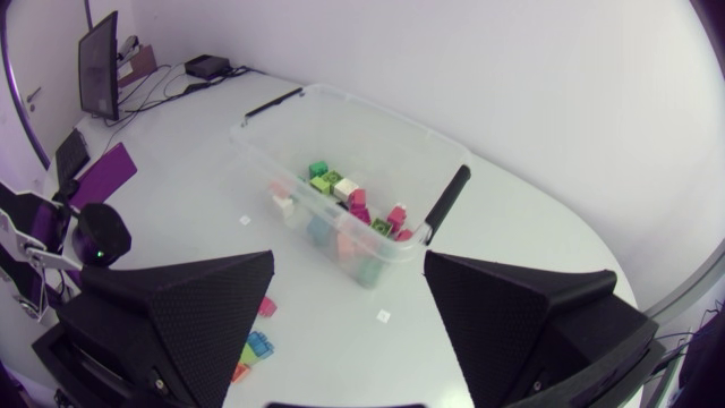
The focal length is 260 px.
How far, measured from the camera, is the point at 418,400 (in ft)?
0.813

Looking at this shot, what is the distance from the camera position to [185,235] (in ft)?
1.296

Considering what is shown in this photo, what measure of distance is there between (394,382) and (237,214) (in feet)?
1.233

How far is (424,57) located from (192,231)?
61.7cm

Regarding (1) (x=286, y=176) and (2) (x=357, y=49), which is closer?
(1) (x=286, y=176)

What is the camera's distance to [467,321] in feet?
0.226

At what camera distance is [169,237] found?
1.269ft

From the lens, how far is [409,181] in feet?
1.293

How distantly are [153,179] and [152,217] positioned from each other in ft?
0.402

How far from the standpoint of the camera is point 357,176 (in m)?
0.456

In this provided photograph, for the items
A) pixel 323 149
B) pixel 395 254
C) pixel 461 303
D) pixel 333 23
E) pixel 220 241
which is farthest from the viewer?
pixel 333 23

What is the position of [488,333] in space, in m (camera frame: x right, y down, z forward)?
(0.039, 0.041, 0.058)

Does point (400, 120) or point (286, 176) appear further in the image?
point (400, 120)

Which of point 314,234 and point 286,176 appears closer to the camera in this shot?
point 286,176

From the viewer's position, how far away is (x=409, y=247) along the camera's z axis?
0.212 meters

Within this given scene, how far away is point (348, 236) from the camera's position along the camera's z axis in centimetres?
23.2

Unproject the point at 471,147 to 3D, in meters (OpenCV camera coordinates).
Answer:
(0.306, -0.111, 0.605)

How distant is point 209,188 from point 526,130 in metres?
0.708

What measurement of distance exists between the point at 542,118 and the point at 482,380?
588 mm

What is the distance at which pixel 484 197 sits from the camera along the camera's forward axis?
0.497 metres

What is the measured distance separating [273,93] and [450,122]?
533 mm

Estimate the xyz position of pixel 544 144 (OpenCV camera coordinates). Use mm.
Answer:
(448, -109, 473)

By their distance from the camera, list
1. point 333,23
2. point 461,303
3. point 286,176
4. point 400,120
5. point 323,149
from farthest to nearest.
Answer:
point 333,23 > point 323,149 > point 400,120 > point 286,176 > point 461,303
